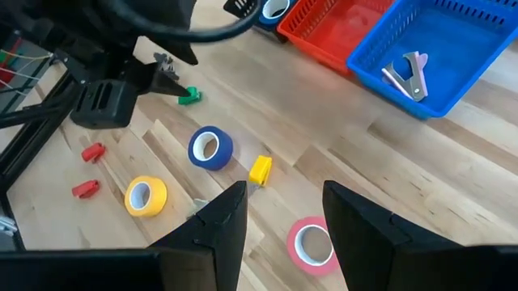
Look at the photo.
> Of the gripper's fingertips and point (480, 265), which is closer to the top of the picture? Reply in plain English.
The gripper's fingertips are nearer the top of the picture than point (480, 265).
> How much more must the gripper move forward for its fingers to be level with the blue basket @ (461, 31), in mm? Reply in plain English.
Moving straight along its axis, the tool tip reaches the level of the blue basket @ (461, 31) after 238 millimetres.
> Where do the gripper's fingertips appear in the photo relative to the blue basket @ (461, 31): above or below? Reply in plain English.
The gripper's fingertips appear below the blue basket @ (461, 31) in the photo.
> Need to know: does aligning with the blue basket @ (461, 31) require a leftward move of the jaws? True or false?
false
